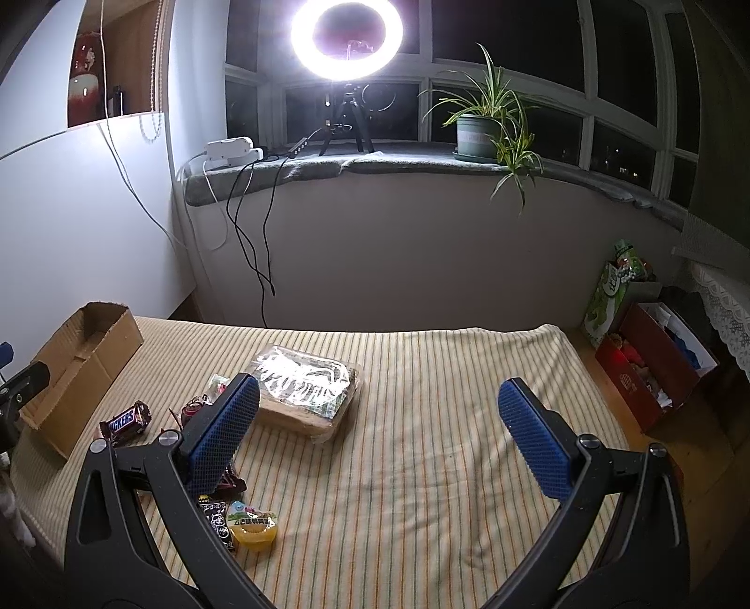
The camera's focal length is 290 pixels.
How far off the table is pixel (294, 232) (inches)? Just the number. 0.9
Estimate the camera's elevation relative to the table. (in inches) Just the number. 9.9
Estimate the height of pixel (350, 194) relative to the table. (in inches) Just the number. 4.2
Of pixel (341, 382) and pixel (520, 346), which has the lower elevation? pixel (520, 346)
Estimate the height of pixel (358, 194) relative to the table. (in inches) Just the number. 4.1
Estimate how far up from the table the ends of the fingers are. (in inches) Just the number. 5.9
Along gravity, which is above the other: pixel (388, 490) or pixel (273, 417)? pixel (273, 417)
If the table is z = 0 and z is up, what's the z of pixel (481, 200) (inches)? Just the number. 3.9
